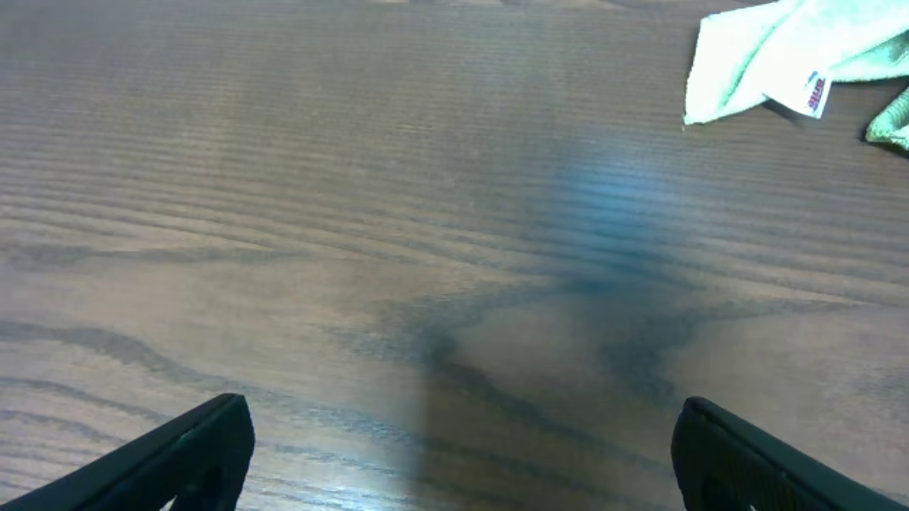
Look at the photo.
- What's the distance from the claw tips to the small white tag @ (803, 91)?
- 25.6 cm.
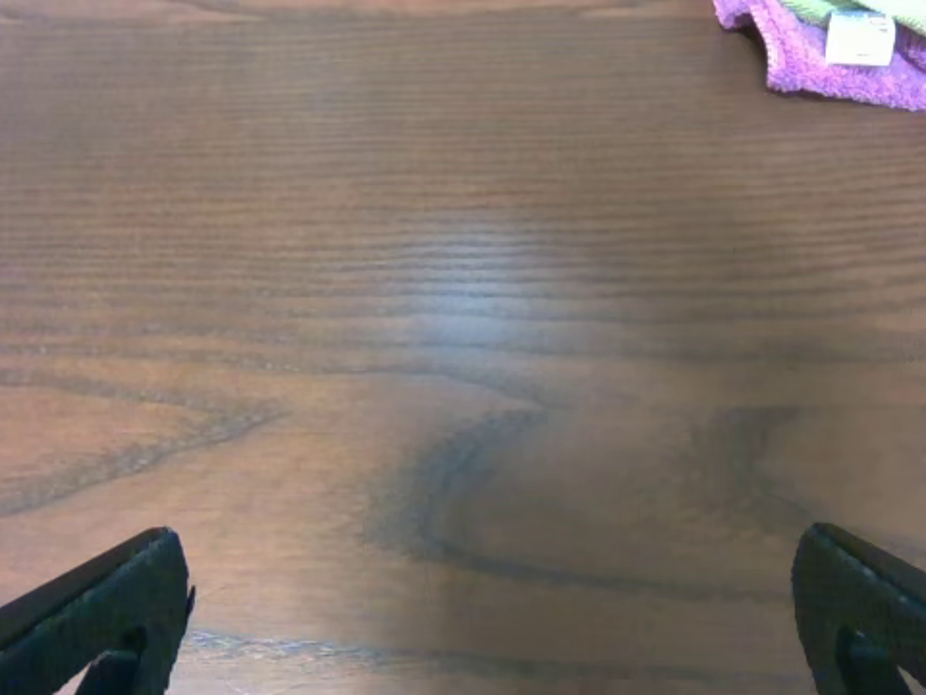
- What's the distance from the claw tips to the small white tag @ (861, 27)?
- 24.4 cm.
